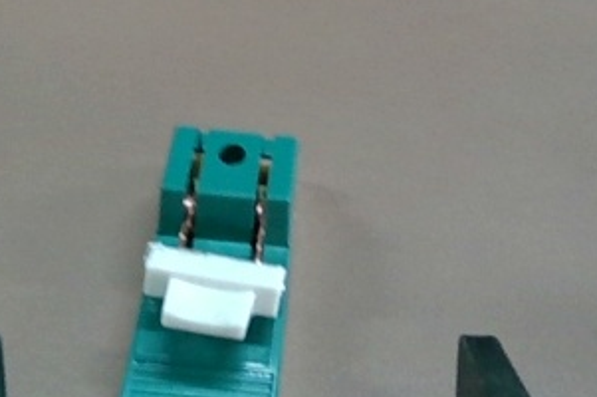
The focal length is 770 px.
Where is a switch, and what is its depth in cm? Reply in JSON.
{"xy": [207, 328], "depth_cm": 20.1}
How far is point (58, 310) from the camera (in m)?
0.255
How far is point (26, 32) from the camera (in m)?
0.349
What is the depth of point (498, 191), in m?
0.303
